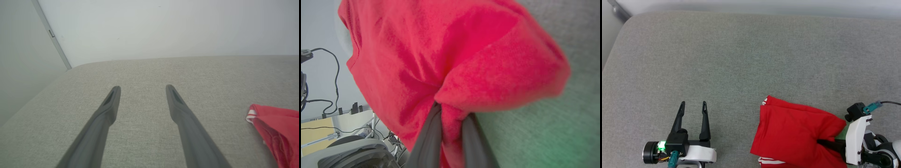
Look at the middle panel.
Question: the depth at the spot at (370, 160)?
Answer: 28.5 cm

